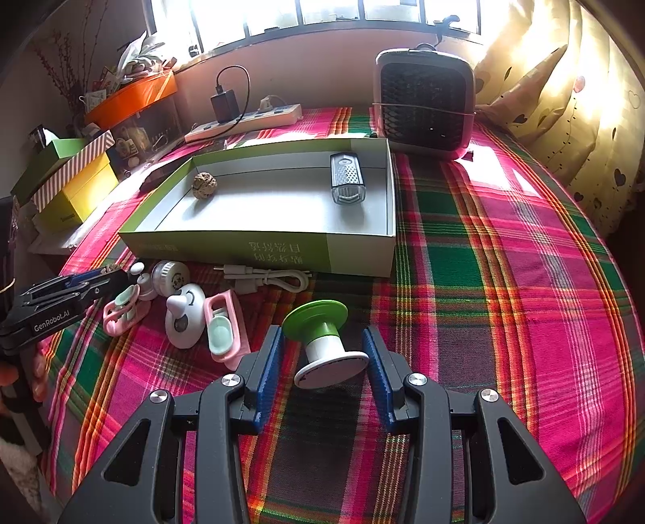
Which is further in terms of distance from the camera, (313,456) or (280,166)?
(280,166)

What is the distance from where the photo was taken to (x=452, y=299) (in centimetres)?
13.7

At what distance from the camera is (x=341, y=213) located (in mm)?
199

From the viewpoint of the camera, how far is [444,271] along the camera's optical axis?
0.151 meters

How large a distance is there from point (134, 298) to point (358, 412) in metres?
0.169

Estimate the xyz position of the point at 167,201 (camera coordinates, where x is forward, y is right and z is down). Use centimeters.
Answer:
(23.8, -17.6, -7.9)

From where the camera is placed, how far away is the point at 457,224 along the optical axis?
178mm

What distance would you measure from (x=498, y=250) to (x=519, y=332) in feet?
0.226

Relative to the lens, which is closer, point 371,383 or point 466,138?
point 371,383

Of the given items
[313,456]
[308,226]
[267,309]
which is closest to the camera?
[313,456]

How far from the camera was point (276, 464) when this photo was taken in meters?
0.091

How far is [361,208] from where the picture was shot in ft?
0.654

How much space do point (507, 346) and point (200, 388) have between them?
0.181 m

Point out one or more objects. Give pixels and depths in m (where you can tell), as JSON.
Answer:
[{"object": "small fan", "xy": [423, 101], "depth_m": 0.201}, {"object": "white cable", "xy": [266, 278]}]

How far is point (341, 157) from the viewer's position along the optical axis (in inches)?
8.58

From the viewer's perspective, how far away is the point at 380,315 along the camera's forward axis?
138 millimetres

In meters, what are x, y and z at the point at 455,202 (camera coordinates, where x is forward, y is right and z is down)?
(0.198, 0.123, -0.063)

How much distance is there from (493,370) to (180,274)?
0.209 m
